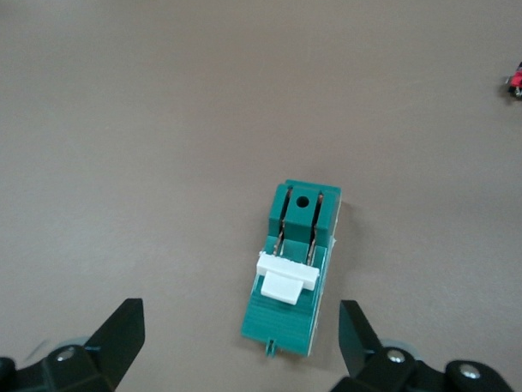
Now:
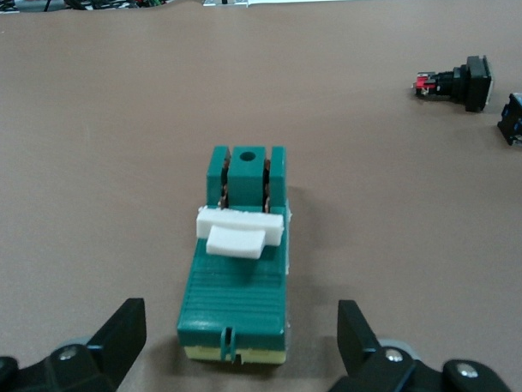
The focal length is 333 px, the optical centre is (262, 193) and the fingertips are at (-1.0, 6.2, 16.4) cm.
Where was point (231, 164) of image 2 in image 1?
[287, 210]
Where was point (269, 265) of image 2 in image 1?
[306, 299]
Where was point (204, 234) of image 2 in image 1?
[262, 273]
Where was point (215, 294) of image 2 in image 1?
[266, 314]
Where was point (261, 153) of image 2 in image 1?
[313, 200]
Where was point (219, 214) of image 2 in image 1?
[272, 262]
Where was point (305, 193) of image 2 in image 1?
[356, 212]
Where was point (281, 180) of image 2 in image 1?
[326, 232]
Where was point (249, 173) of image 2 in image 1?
[301, 221]
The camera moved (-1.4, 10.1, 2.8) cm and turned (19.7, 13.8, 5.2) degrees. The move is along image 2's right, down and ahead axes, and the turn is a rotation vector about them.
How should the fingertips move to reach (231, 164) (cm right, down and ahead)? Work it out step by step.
Same point in image 1: (287, 210)
Lens distortion: small
Without the rotation = (287, 210) rotated by (-19.7, -13.8, -5.2) degrees = (211, 334)
Disparity in y = 334 − 164 = 170 px
Pixels from centre = 334 − 193 = 141 px
Depth = (focal length × move down − pixels from centre × move ahead) ÷ disparity = (333 × 10.1 − 141 × 2.8) ÷ 170 = (3363.3 − 394.8) ÷ 170 = 2968.5 ÷ 170 = 17.5 cm
Right of the camera = (x − centre x) × depth ÷ focal length = (231 − 262) × 17.5 ÷ 333 = -1.6 cm
Down from the camera = (y − centre y) × depth ÷ focal length = (164 − 193) × 17.5 ÷ 333 = -1.5 cm
From the fingertips = (right, down, depth) − fingertips = (-1.6, -1.5, 17.5) − (-1.0, 6.2, 16.4) = (-0.6, -7.7, 1.1) cm
Between the fingers? no
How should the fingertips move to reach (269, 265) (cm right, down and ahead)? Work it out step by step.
Same point in image 1: (306, 299)
Lens distortion: small
Without the rotation = (306, 299) rotated by (-19.7, -13.8, -5.2) degrees = (243, 444)
Disparity in y = 444 − 265 = 179 px
Pixels from centre = 444 − 193 = 251 px
Depth = (focal length × move down − pixels from centre × move ahead) ÷ disparity = (333 × 10.1 − 251 × 2.8) ÷ 179 = (3363.3 − 702.8) ÷ 179 = 2660.5 ÷ 179 = 14.9 cm
Right of the camera = (x − centre x) × depth ÷ focal length = (269 − 262) × 14.9 ÷ 333 = 0.3 cm
Down from the camera = (y − centre y) × depth ÷ focal length = (265 − 193) × 14.9 ÷ 333 = 3.2 cm
From the fingertips = (right, down, depth) − fingertips = (0.3, 3.2, 14.9) − (-1.0, 6.2, 16.4) = (1.3, -3.0, -1.5) cm
Between the fingers? no
